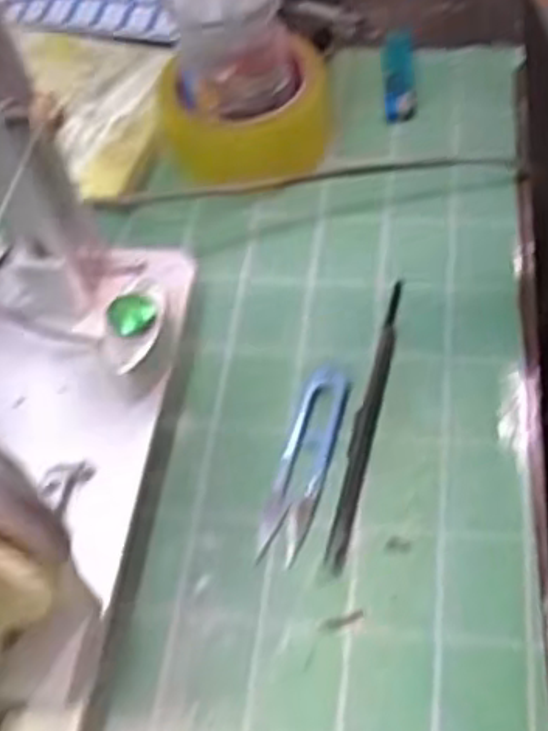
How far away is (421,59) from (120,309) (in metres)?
0.28

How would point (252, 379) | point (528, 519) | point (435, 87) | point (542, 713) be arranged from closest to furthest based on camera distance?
point (542, 713) < point (528, 519) < point (252, 379) < point (435, 87)

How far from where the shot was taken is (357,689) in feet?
1.25

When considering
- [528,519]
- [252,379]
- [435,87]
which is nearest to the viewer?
[528,519]

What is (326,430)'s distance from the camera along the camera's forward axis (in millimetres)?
447

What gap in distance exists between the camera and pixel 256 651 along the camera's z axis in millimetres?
392

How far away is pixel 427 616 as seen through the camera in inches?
15.50

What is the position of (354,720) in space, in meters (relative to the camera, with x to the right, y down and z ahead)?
(0.033, 0.144, 0.373)

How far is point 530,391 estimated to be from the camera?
44.6 centimetres

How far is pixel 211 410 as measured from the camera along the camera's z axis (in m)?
0.46

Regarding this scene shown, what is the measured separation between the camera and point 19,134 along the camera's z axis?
15.58 inches

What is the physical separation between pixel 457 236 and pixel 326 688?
25.4 cm

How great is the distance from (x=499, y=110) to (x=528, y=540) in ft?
0.92

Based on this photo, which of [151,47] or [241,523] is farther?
[151,47]

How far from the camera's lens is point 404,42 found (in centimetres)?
59.9

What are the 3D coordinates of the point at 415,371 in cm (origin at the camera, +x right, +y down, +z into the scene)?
(7.2, 0.3, 46.0)

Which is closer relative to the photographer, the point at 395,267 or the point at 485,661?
the point at 485,661

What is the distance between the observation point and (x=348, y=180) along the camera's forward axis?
0.53m

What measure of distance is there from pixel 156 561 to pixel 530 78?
0.40m

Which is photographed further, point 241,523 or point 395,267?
point 395,267

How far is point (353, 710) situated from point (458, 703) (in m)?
0.04

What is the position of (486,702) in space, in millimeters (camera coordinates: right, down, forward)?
(87, 138, 373)

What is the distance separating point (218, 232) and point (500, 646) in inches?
10.83
